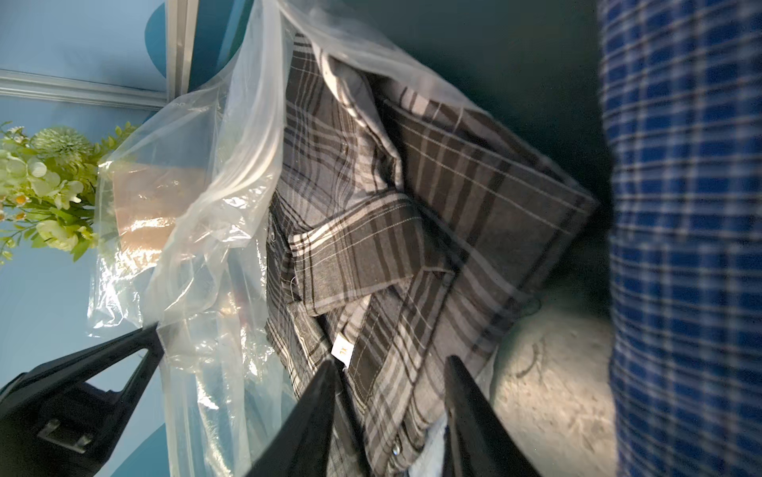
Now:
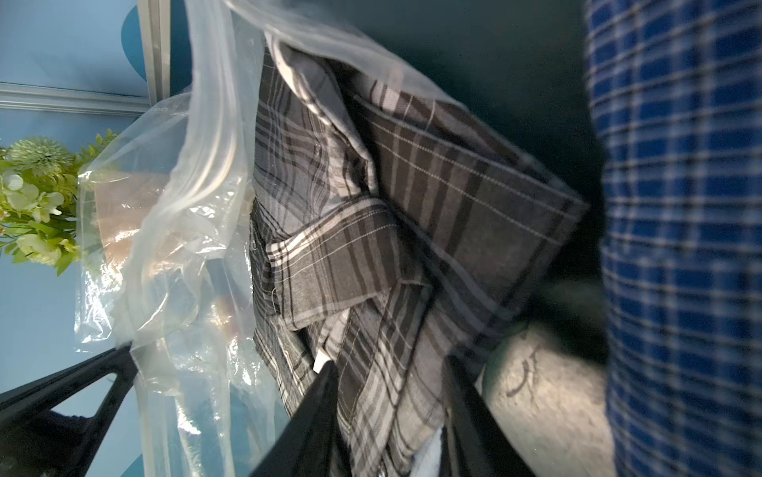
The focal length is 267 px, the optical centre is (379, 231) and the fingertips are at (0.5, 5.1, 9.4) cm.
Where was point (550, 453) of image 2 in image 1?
[555, 428]
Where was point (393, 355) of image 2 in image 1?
[413, 336]
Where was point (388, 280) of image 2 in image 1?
[412, 267]
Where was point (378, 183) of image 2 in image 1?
[403, 179]
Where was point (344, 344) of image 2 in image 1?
[363, 329]
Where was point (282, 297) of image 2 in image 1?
[303, 284]
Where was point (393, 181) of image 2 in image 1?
[419, 177]
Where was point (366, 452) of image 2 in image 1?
[381, 429]
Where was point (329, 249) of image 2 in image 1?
[354, 240]
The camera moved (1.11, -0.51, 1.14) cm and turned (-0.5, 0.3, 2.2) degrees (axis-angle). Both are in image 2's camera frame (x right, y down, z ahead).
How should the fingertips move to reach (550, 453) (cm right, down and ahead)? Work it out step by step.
Match in image 1: (555, 428)
Lens distortion: small
Without the rotation = (555, 428) rotated by (0.5, -0.3, -2.2) degrees = (559, 417)
Disparity in y = 417 - 453 = -36 px
Pixels from centre = 417 - 231 = 186 px
Depth = (focal length × move down - pixels from centre × move ahead) / disparity = (267 × (-0.51) - 186 × 1.14) / (-36) = (-136.17 - 212.04) / (-36) = -348.21 / (-36) = 9.7 cm
Right of the camera ≈ 6.2 cm
Down from the camera ≈ 7.5 cm
From the fingertips = (right, down, depth) - fingertips = (6.2, 7.5, 9.7) - (0.5, 5.1, 9.4) = (5.7, 2.4, 0.3) cm
Would closing now pinch that exact spot? no
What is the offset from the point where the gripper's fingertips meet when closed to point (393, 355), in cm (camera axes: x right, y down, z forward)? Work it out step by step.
Match in image 1: (413, 336)
Lens distortion: small
Without the rotation = (413, 336) rotated by (0.5, -0.3, -2.2) degrees = (415, 332)
Disparity in y = 332 - 355 = -23 px
Pixels from centre = 332 - 231 = 101 px
Depth = (focal length × move down - pixels from centre × move ahead) / disparity = (267 × (-0.51) - 101 × 1.14) / (-23) = (-136.17 - 115.14) / (-23) = -251.31 / (-23) = 10.9 cm
Right of the camera ≈ 0.6 cm
Down from the camera ≈ 4.7 cm
From the fingertips = (right, down, depth) - fingertips = (0.6, 4.7, 10.9) - (0.5, 5.1, 9.4) = (0.1, -0.4, 1.5) cm
Would closing now pinch that exact spot? maybe
